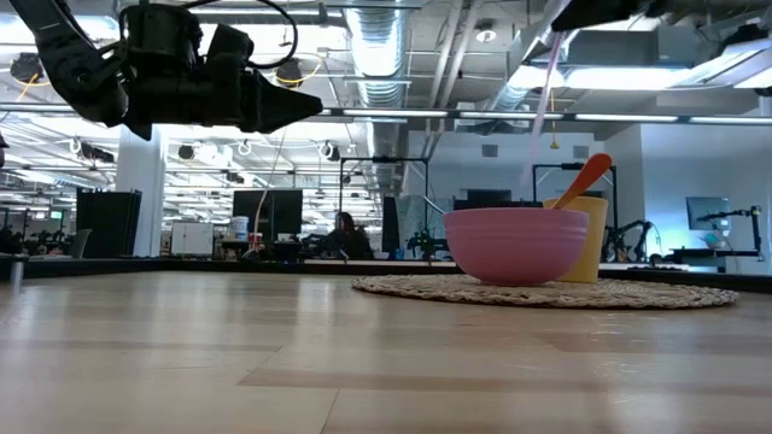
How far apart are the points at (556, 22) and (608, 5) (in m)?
0.10
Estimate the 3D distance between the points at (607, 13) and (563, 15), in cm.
5.8
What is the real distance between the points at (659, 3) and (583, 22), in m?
0.09
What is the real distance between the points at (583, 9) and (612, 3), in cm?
3.0
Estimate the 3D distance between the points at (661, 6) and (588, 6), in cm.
14.6
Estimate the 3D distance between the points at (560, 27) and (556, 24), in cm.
0.7
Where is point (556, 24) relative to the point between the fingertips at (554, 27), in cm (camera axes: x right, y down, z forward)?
-0.1, 0.1, -0.9
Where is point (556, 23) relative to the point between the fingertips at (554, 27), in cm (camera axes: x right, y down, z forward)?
-0.1, 0.0, -0.9
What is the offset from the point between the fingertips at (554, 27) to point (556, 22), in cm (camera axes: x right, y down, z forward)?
-0.1, -0.1, -1.0
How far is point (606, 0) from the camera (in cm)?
36.9
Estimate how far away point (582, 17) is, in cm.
44.6
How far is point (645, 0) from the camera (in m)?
0.41
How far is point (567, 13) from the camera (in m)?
0.46
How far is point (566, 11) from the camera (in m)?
0.46
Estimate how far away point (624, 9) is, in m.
0.45
